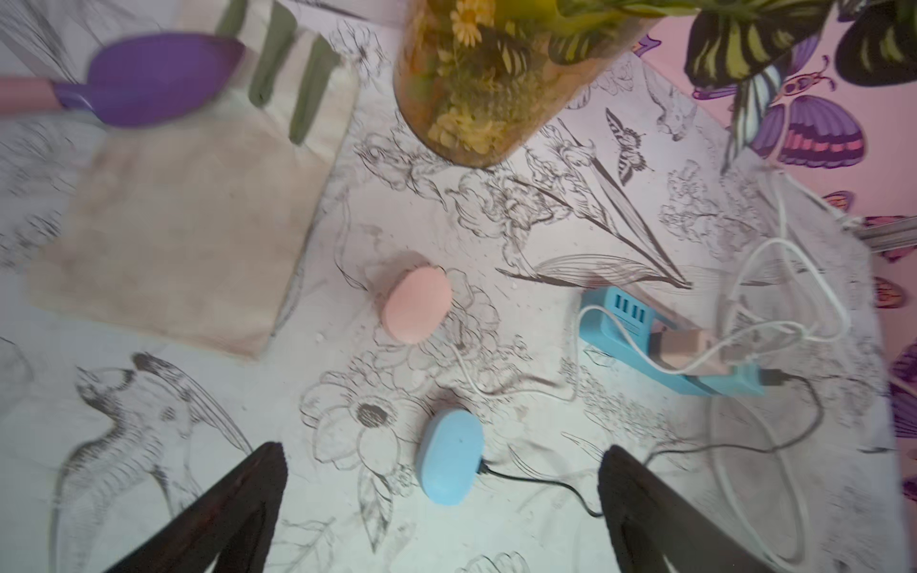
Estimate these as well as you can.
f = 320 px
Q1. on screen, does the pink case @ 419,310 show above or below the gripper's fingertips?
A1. Above

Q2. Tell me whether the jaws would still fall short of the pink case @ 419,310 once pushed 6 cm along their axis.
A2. Yes

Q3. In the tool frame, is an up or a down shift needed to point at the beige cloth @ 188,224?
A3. Up

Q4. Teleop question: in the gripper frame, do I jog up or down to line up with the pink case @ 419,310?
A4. Down

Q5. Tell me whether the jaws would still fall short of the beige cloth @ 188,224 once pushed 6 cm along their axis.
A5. Yes

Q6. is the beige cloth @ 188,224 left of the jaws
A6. Yes

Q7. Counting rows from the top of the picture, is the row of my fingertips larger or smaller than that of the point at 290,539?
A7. Smaller

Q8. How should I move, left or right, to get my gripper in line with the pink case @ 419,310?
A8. Left

